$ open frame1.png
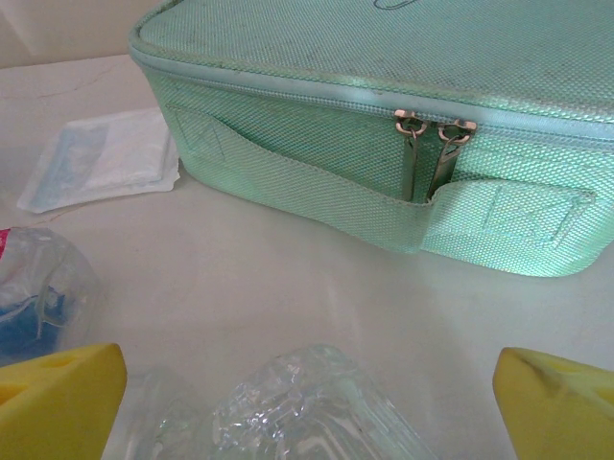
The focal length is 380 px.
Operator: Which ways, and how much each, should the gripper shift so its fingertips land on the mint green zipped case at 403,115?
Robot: Right 3.2 cm, up 4.9 cm and forward 6.6 cm
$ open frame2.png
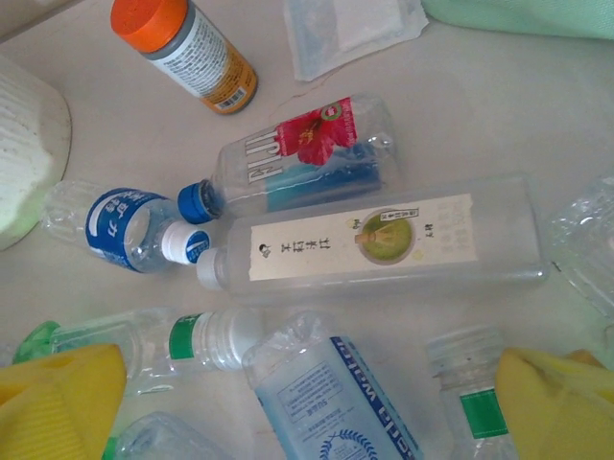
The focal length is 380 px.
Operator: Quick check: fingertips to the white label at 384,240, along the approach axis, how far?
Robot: Approx. 10.0 cm
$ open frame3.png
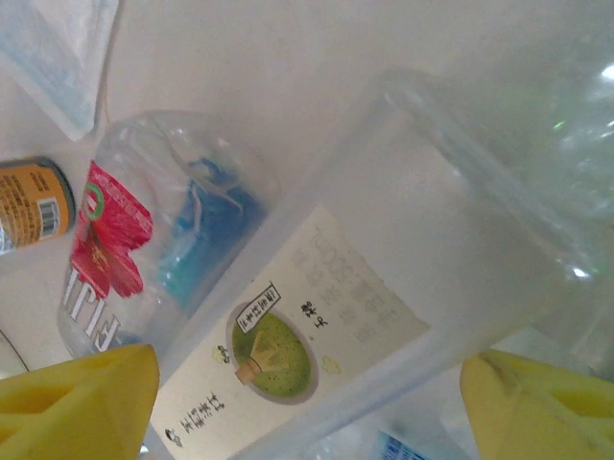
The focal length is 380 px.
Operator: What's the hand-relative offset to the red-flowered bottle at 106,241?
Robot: Left 6.9 cm, up 1.2 cm and forward 4.2 cm
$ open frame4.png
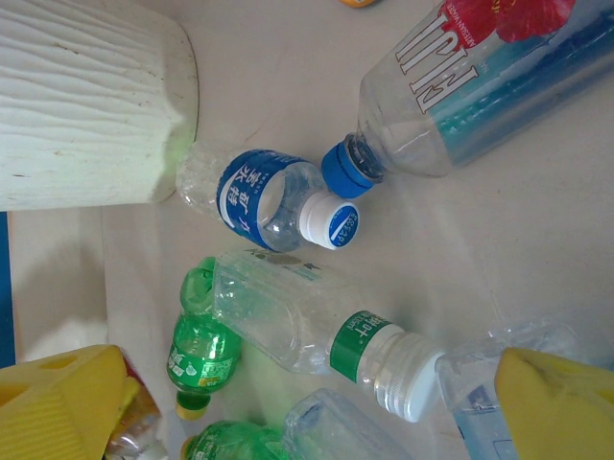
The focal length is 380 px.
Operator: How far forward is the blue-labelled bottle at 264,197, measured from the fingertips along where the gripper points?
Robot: Approx. 13.7 cm
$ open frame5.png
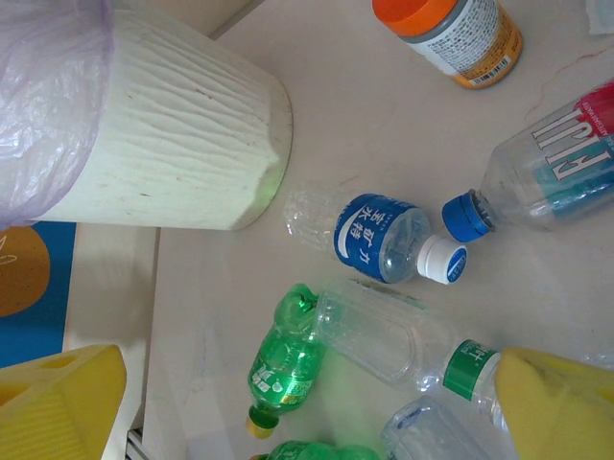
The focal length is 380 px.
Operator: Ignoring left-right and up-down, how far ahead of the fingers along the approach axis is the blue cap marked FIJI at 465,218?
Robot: Approx. 14.9 cm
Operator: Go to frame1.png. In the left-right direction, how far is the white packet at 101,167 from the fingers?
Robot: Left 14.4 cm
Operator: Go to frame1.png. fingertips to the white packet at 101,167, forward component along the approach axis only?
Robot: Approx. 18.0 cm
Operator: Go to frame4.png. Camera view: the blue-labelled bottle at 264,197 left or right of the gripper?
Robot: Left
